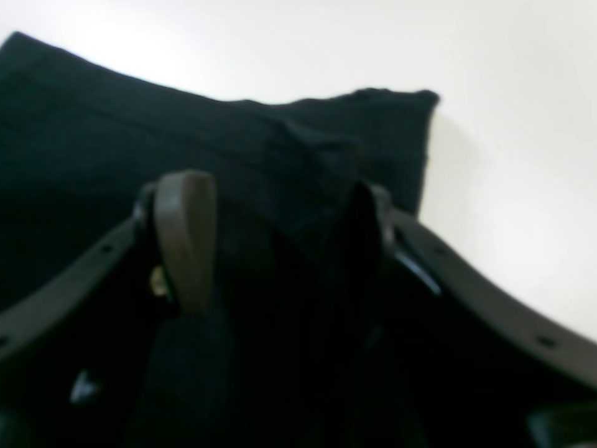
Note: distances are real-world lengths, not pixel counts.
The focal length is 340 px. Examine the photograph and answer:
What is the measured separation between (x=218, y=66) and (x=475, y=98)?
113 mm

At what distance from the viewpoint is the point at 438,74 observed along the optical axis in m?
0.149

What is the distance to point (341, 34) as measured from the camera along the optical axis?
153mm

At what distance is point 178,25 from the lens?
15.9cm

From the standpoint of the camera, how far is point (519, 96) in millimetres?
146

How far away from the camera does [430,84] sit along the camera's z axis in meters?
0.149

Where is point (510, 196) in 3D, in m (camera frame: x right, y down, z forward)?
(0.087, -0.011, 0.145)

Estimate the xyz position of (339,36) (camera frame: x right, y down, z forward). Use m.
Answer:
(0.018, -0.083, 0.153)

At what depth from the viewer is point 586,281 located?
0.141 metres

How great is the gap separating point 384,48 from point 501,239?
95 millimetres

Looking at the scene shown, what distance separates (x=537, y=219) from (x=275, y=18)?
0.467 feet

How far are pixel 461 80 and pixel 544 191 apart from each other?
5.7 centimetres

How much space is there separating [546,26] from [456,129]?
5.5cm

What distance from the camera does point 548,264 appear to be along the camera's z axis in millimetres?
143

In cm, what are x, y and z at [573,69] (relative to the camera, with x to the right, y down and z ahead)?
(11.1, -6.3, 14.4)

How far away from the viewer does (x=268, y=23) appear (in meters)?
0.156

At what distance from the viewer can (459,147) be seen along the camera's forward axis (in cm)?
14.7

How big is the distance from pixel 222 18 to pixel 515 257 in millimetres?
166
